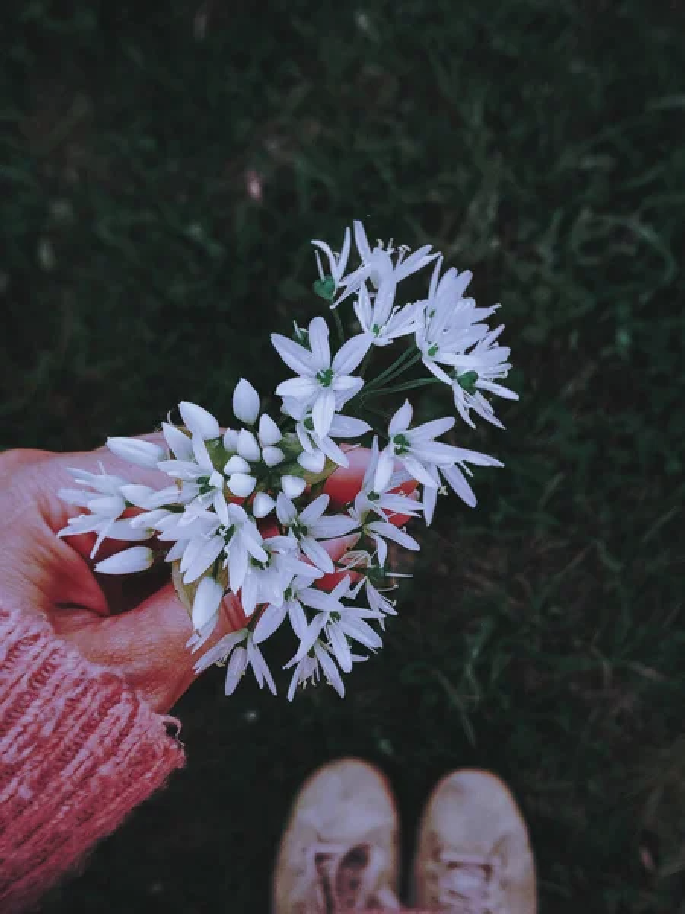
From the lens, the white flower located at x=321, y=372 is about 9.8 inches away.
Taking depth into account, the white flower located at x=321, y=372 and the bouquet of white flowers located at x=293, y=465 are 0.7 inches apart.
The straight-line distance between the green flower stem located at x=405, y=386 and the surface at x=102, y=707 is 3.7 inches.
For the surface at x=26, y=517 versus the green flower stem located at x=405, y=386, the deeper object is the surface at x=26, y=517.
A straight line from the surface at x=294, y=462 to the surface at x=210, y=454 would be 0.6 inches long.
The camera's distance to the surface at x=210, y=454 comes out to 9.7 inches.
